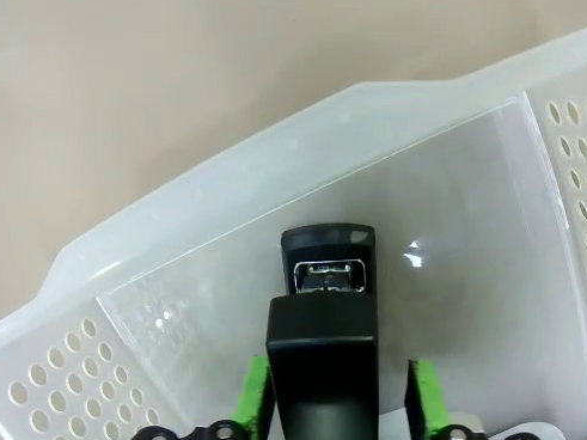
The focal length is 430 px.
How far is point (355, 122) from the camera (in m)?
0.146
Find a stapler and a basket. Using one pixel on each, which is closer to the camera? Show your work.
Stapler: pixel (325, 350), depth ≈ 10.6 cm
Basket: pixel (292, 147), depth ≈ 15.0 cm
Depths: 10.6 < 15.0
Closer to the camera: stapler
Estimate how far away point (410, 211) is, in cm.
15.4
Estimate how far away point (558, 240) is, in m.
0.151
